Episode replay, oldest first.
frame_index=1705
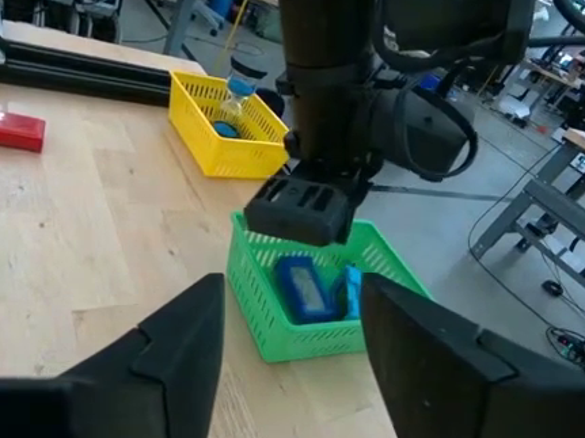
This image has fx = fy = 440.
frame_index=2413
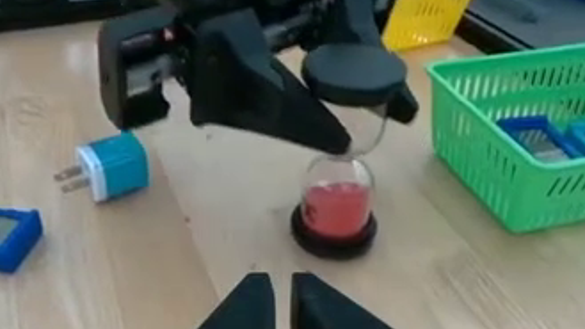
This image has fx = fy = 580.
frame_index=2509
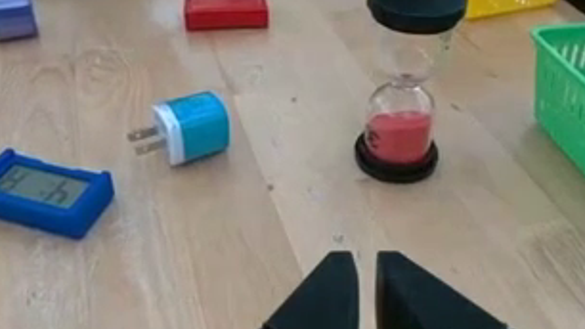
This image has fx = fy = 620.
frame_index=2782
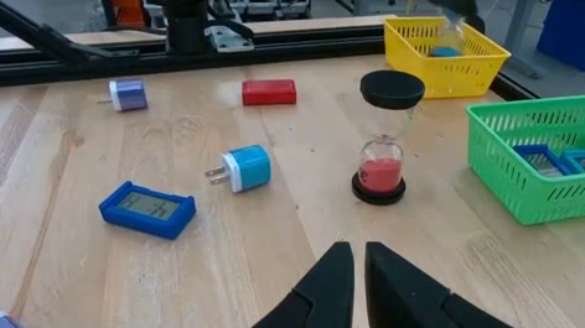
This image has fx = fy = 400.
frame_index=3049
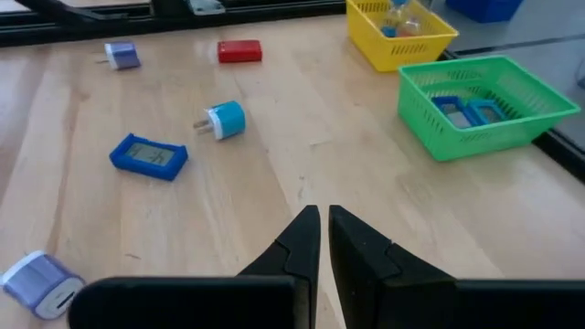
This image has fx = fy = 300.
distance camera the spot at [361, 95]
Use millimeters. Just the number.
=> 387
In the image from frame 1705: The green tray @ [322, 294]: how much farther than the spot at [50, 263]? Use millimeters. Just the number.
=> 75
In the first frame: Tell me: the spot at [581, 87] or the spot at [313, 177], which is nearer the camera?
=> spot at [313, 177]
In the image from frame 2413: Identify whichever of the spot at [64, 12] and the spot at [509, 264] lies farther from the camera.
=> spot at [64, 12]
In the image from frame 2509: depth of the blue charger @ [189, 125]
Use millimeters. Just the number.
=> 327
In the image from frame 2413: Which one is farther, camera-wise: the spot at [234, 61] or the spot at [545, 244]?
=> spot at [545, 244]
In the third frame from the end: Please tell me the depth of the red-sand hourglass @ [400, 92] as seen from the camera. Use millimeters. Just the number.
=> 309
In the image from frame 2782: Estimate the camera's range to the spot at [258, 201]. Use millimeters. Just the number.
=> 335
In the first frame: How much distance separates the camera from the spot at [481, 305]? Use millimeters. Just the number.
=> 2167
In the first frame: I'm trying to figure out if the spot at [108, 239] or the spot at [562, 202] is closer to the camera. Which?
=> spot at [108, 239]
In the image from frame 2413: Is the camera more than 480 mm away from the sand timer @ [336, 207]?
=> nope
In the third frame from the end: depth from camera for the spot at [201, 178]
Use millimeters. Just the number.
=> 333
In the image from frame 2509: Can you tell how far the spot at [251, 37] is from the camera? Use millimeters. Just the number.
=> 457
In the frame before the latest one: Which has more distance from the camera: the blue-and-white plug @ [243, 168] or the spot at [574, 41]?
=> spot at [574, 41]
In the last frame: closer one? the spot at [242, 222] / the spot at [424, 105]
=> spot at [242, 222]
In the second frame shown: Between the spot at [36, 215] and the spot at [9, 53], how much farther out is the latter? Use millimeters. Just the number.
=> 182
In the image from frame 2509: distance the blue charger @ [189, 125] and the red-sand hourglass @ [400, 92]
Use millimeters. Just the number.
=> 110
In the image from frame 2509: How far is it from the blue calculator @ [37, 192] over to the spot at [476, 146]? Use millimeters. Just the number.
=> 239
